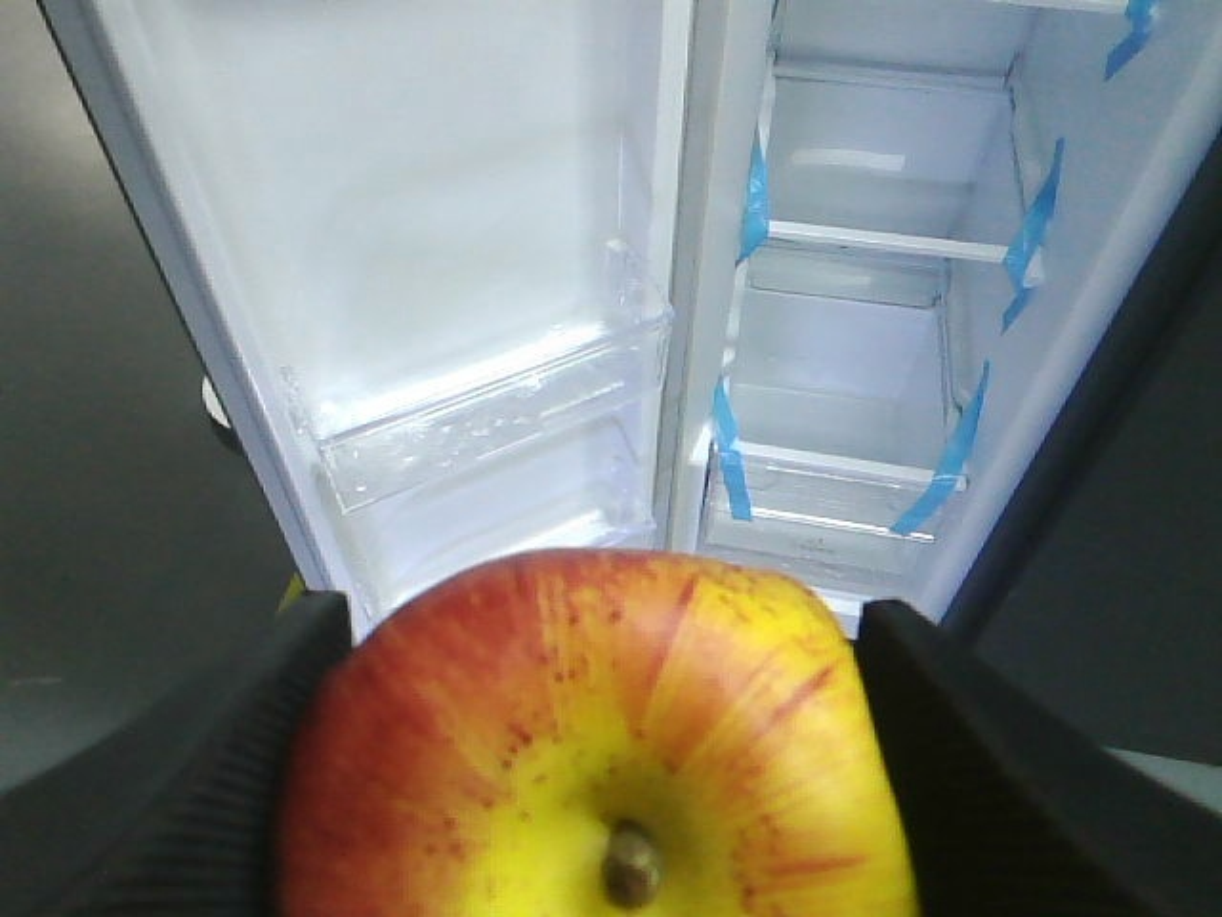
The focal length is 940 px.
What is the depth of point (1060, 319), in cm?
88.1
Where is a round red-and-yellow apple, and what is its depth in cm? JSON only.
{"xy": [579, 734], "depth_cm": 9.1}
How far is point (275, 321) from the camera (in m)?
0.610
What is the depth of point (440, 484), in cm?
82.5
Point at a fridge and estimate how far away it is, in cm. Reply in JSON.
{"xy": [837, 342], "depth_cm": 140.8}
